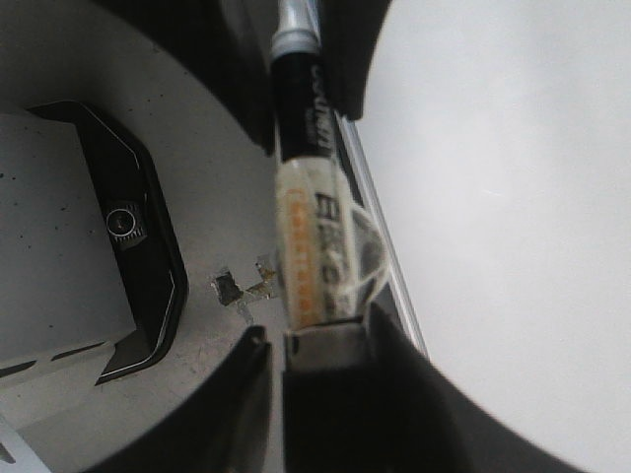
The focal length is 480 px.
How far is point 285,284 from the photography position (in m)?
0.11

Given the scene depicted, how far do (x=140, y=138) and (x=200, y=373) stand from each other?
49.4 cm

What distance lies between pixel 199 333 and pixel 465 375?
70.9 centimetres

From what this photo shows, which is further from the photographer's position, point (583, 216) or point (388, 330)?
point (583, 216)

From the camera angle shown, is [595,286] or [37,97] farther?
[37,97]

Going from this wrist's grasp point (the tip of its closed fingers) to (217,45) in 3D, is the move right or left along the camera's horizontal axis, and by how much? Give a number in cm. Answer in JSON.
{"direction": "left", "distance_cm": 2.0}

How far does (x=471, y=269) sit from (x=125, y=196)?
68.4cm

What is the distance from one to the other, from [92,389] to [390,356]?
0.89m

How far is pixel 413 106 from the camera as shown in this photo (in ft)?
1.23

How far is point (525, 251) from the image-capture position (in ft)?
1.09

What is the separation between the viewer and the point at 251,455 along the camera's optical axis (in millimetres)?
79

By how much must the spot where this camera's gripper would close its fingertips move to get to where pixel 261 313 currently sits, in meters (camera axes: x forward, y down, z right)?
(0.896, 0.152, -0.121)

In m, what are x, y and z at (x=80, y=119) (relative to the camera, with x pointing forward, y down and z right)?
(0.862, -0.189, -0.423)

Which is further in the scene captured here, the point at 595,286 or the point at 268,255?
the point at 268,255

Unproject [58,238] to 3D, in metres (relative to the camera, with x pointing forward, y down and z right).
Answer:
(0.674, 0.018, -0.361)

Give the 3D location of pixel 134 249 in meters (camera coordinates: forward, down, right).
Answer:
(0.857, 0.042, -0.326)

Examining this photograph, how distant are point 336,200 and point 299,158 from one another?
0.53 inches

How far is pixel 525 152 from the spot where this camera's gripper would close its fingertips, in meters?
0.25

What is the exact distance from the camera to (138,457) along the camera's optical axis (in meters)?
0.06

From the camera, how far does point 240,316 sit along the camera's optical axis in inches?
39.69

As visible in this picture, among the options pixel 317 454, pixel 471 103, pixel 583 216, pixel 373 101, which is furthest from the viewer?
pixel 373 101

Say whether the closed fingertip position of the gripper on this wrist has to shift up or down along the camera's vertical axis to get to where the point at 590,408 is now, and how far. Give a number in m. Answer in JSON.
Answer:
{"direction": "down", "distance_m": 0.091}

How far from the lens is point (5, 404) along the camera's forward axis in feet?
2.23

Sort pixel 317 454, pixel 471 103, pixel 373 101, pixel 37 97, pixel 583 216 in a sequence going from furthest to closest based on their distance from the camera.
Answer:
pixel 37 97 → pixel 373 101 → pixel 471 103 → pixel 583 216 → pixel 317 454

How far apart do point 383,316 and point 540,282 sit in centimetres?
25.0

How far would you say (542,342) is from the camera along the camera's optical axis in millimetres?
340

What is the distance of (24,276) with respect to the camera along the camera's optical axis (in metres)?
0.59
